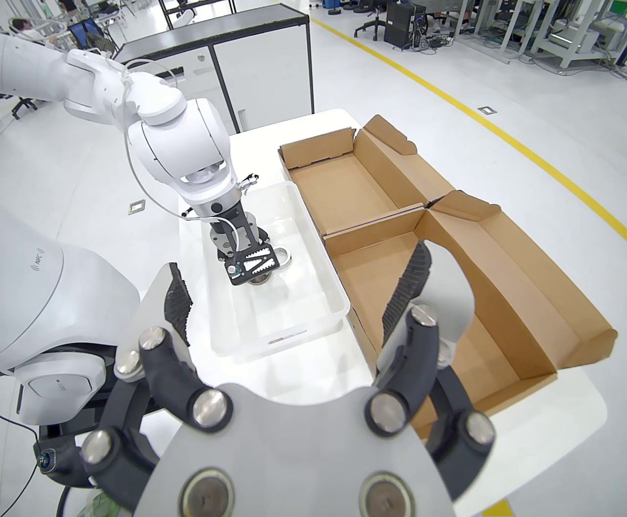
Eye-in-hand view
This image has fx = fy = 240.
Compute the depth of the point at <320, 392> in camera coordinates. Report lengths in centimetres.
35.3
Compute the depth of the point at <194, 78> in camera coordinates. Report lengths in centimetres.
88.2
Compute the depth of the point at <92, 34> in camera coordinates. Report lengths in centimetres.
291.6
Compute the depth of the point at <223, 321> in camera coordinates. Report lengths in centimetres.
39.8
